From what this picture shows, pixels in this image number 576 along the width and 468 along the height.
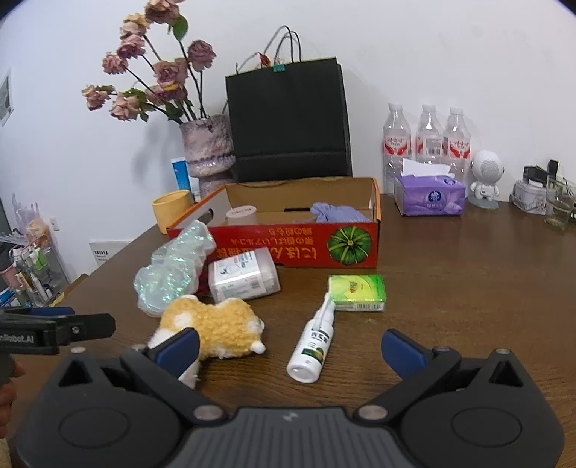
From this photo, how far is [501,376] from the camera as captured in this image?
6.3cm

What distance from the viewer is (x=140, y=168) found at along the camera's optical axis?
2.863 ft

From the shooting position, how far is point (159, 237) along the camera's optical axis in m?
0.594

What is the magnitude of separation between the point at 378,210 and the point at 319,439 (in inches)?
13.98

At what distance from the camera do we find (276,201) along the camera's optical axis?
0.604m

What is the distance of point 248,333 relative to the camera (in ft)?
0.796

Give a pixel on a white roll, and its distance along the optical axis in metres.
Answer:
(241, 216), 0.477 metres

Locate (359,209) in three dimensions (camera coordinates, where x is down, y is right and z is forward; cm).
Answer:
(-5.1, 14.7, 56.2)

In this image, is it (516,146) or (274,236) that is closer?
(274,236)

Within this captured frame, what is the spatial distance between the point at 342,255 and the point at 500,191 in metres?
0.533

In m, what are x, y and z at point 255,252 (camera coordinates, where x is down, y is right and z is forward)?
(0.025, -0.042, 0.365)

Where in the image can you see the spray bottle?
(312, 347)

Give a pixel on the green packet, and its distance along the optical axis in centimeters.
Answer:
(357,293), 29.7 centimeters

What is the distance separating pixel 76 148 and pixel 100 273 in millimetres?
838

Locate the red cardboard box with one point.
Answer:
(291, 245)

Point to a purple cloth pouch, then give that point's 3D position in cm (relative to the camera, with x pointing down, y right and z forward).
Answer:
(336,213), at (-3.5, 8.2, 46.5)

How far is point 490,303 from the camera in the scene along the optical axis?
26.9cm

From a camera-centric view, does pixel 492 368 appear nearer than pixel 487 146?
Yes

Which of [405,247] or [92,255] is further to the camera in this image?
[92,255]

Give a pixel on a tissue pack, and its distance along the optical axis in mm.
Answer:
(429, 194), 489 mm

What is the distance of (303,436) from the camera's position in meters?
0.044

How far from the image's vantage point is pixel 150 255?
1.695ft

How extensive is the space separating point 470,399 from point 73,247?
5.742ft
